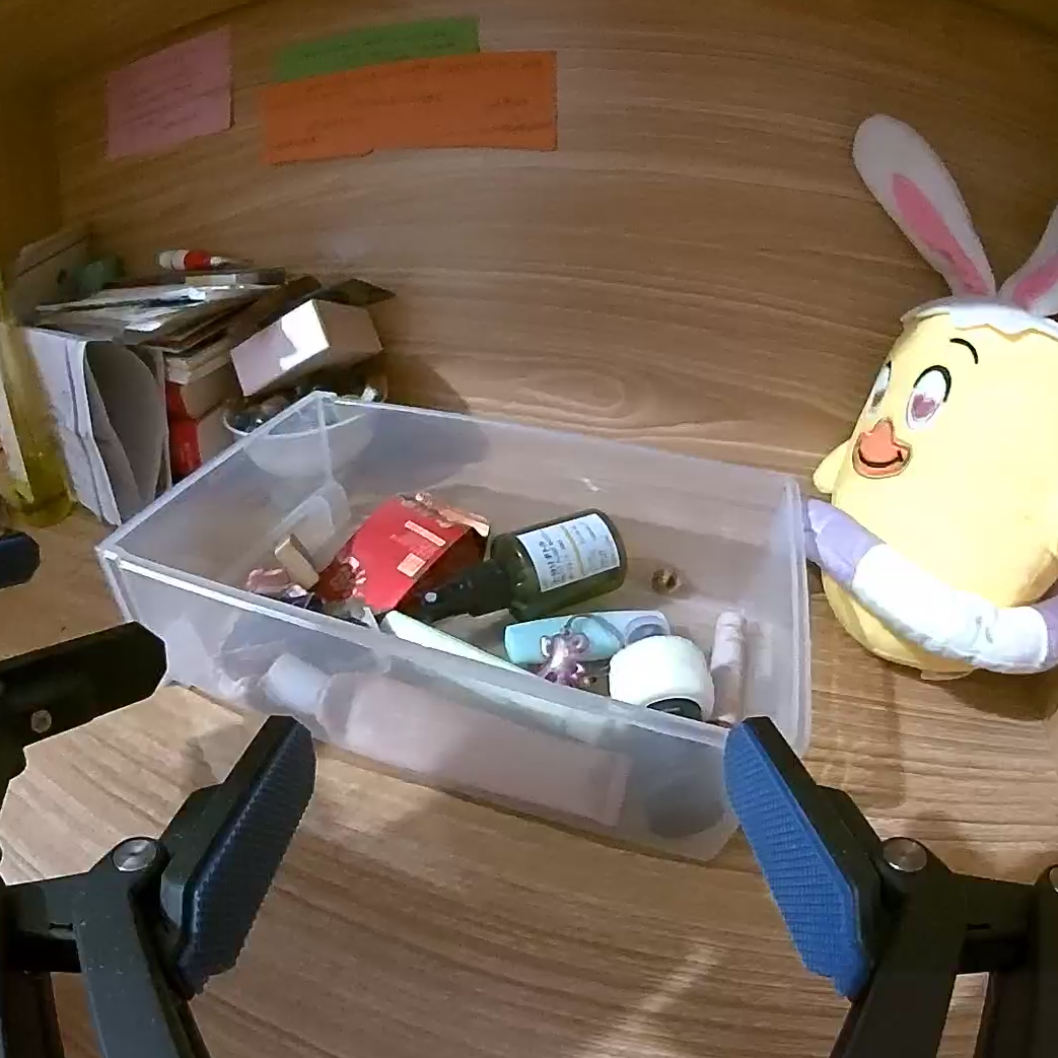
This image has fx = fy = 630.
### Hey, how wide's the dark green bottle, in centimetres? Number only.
3.9

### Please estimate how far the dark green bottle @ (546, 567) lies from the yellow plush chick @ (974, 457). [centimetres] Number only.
18.8

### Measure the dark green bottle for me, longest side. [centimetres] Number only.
10.1

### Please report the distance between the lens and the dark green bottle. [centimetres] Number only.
27.1

